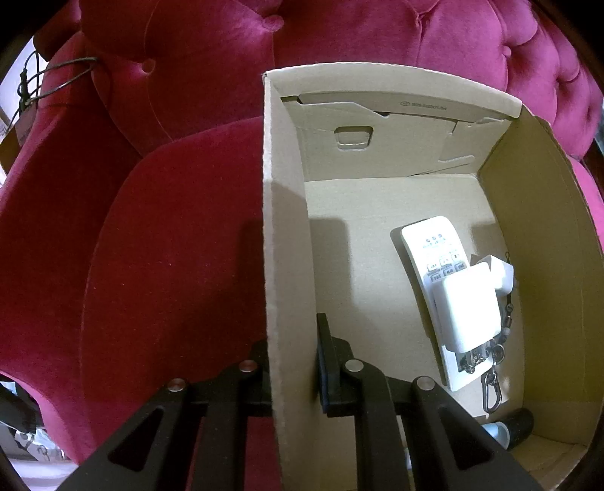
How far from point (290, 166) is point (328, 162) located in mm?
96

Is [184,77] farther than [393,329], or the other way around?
[184,77]

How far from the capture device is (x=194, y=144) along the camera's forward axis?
0.915ft

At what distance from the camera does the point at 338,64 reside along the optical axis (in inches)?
4.00

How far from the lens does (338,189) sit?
8.08 inches

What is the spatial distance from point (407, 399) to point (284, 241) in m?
0.071

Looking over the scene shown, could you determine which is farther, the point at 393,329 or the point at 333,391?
the point at 393,329

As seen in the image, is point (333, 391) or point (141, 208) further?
point (141, 208)

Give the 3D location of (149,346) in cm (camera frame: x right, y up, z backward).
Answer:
(-14.1, -8.2, -17.8)

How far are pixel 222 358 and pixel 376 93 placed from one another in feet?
0.738

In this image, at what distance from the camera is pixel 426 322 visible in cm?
15.8

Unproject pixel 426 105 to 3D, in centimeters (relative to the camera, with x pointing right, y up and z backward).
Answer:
(9.3, 11.3, -12.2)

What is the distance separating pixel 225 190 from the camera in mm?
230

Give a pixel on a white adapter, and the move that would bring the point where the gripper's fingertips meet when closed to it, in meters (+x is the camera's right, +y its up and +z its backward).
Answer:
(468,310), offset (0.104, 0.005, 0.019)

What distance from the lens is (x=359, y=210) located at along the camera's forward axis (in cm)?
19.6

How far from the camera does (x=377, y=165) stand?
189 millimetres

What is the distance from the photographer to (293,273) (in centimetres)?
8.3

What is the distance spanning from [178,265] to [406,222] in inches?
8.46
